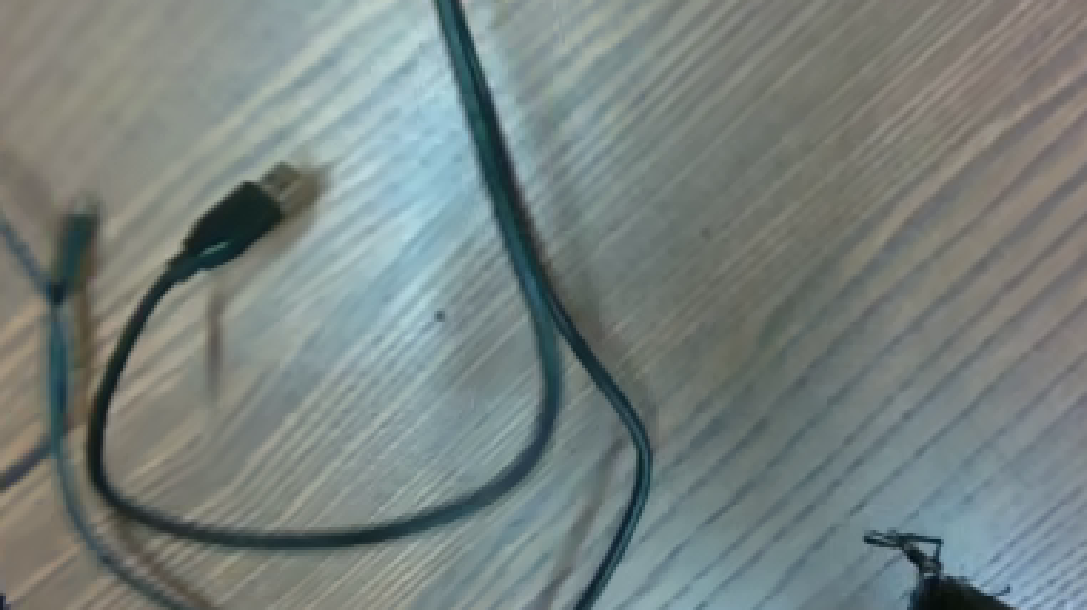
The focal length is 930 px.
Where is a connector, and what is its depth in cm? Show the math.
Position in the image: (269, 200)
Endpoints: (188, 258), (303, 174)
Size in the image = sqrt((303 - 188)^2 + (258 - 174)^2) = 142 px
Physical size: about 4.8 cm
Distance from the camera = focal length * physical size / size in the image = 930 * 4.8 / 142 = 31.4 cm
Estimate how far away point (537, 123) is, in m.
0.292
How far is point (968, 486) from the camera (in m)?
0.287
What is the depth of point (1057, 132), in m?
0.274
